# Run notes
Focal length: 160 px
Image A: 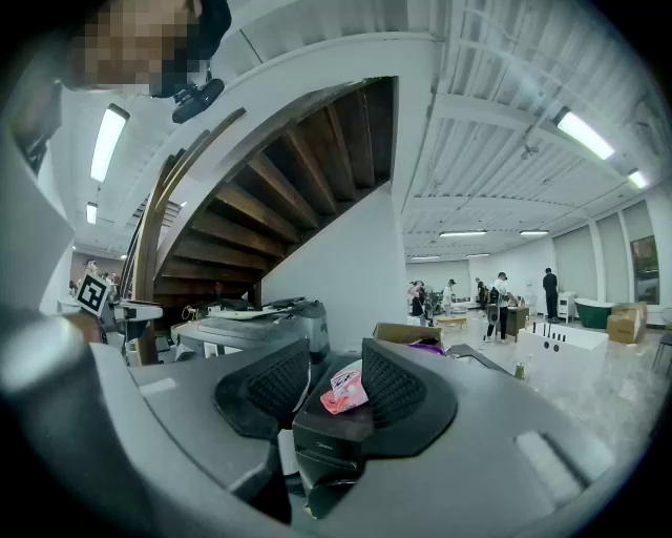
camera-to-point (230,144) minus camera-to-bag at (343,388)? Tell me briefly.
Looks like 0.34 m.

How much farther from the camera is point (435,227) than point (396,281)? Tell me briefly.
1.73 m more distance.

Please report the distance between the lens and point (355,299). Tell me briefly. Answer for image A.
It's roughly 1.76 m from the lens.

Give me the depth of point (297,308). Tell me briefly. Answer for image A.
That's 1.27 m.

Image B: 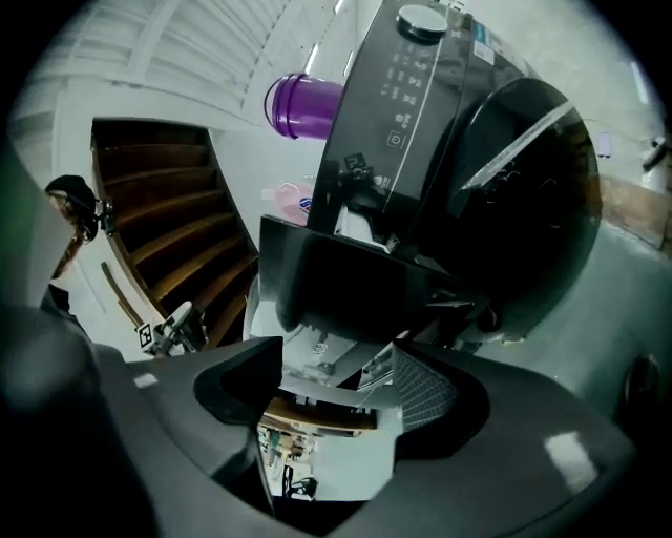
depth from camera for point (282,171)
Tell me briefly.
About 1.44 m from the camera.

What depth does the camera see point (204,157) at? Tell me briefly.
Its depth is about 1.19 m.

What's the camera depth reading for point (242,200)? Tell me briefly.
It's 1.53 m away.

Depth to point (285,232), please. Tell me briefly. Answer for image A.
Around 1.55 m.

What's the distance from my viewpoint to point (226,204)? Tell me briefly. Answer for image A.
Around 0.90 m.

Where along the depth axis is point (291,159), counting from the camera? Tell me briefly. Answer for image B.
The camera is 1.40 m from point (291,159).

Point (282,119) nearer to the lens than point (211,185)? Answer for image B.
yes

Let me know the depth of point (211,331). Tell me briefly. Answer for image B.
It's roughly 1.09 m from the lens.

